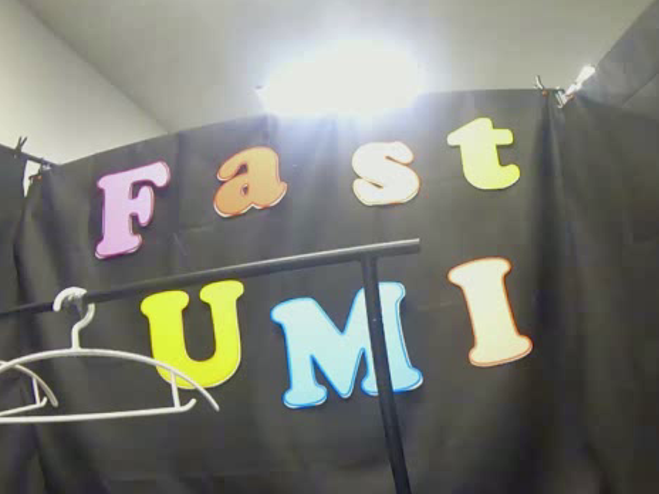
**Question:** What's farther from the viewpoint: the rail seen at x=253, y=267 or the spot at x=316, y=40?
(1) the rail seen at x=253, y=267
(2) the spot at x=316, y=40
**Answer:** 2

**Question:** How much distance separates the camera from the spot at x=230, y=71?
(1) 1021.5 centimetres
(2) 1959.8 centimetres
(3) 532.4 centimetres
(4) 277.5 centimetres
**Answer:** 4

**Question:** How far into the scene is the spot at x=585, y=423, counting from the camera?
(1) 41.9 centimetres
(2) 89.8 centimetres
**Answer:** 2

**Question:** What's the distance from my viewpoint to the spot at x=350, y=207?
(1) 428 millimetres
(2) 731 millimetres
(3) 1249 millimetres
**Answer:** 3

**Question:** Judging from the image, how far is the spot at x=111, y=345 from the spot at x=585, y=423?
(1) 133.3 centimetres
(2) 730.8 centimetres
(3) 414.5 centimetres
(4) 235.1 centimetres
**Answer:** 1

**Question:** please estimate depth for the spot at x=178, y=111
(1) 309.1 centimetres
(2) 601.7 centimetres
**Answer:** 1

